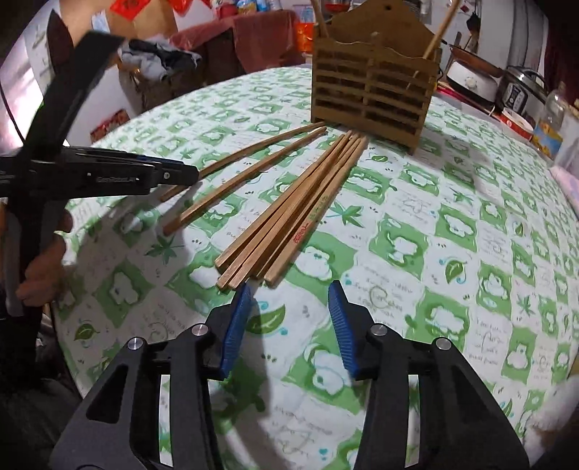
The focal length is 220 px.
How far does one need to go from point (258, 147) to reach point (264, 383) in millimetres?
211

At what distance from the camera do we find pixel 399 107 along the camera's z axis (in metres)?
0.197

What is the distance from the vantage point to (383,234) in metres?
0.151

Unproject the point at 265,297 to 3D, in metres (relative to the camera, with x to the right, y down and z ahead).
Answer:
(-0.014, 0.038, 0.124)

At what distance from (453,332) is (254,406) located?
0.123 m

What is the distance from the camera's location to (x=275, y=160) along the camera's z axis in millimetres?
208

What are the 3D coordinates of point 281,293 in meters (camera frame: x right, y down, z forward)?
(-0.005, 0.036, 0.126)

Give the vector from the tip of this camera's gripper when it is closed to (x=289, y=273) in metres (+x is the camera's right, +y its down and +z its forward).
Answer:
(-0.001, -0.011, 0.005)

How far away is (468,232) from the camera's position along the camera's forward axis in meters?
0.148

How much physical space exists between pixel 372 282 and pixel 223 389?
10.5cm

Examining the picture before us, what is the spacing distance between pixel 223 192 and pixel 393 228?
138 millimetres

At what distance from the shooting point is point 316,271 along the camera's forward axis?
0.441 ft

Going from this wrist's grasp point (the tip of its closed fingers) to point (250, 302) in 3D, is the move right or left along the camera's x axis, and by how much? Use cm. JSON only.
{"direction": "left", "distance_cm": 2.3}

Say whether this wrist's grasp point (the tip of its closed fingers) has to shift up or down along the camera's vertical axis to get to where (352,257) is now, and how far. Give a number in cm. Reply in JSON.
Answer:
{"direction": "up", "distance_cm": 2.0}

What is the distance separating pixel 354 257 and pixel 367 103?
187 millimetres

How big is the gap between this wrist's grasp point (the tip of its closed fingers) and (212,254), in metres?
0.058

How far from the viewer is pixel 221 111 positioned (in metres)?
0.304

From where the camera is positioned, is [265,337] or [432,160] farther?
[432,160]

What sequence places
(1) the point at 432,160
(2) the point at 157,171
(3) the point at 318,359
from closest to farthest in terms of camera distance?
(3) the point at 318,359 < (2) the point at 157,171 < (1) the point at 432,160

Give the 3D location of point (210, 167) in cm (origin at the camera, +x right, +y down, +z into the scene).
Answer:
(-7.7, -6.2, 19.9)

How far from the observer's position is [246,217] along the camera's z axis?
6.41 inches

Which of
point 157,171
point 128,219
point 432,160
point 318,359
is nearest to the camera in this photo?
point 318,359

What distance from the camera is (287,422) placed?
3.06 inches

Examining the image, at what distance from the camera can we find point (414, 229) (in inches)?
6.02

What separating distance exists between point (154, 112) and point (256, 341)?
1.541 ft

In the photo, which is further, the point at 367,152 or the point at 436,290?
the point at 367,152
